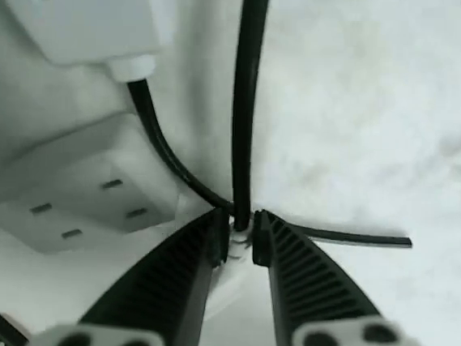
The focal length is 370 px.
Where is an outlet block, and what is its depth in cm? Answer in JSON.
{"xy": [74, 198], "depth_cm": 9.9}
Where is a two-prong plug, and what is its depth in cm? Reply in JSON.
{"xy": [237, 238], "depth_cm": 12.8}
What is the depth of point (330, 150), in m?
0.12
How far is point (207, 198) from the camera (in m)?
0.12
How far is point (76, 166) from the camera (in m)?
0.09
